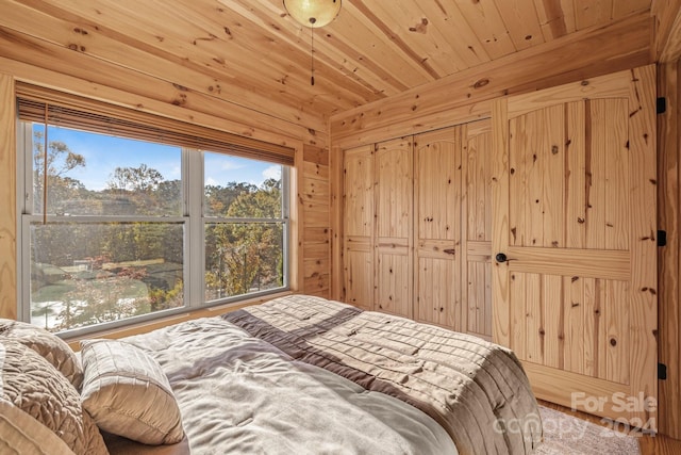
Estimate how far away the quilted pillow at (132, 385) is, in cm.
79.8
